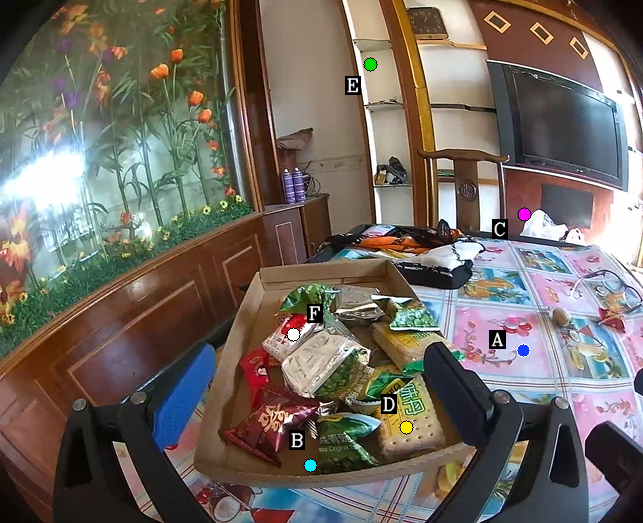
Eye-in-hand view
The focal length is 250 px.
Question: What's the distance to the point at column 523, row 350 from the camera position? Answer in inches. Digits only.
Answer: 7.9

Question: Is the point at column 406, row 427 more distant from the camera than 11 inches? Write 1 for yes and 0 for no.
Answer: 0

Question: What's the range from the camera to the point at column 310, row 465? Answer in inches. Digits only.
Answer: 5.6

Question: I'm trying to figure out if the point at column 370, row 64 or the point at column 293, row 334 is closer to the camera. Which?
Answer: point at column 293, row 334

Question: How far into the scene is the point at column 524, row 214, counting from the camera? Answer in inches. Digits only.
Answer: 45.6

